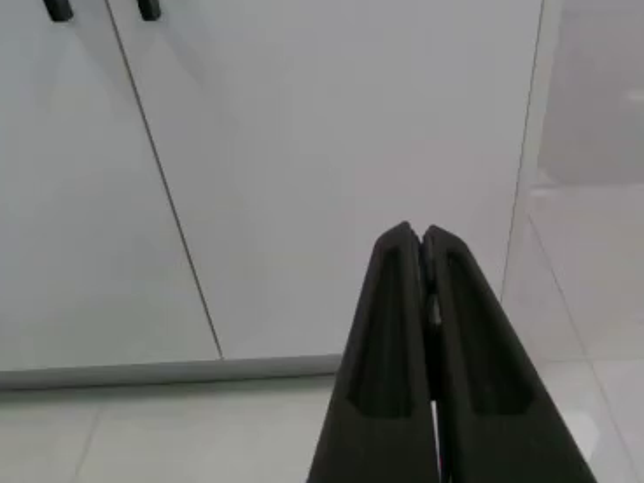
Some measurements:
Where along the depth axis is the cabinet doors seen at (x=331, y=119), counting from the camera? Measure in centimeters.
57.0 cm
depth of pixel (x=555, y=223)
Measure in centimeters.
107.8 cm
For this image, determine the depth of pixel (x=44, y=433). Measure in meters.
0.863 m
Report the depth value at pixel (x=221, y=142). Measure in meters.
0.595 m
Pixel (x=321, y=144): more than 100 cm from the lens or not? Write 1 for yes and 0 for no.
0
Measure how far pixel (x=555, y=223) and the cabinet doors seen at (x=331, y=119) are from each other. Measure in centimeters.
68.0 cm
